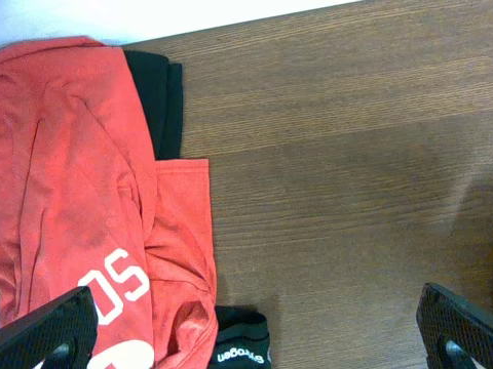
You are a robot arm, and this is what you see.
distance from fingertips to the red cloth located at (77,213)?
Options: 30 cm | 63 cm
Answer: 30 cm
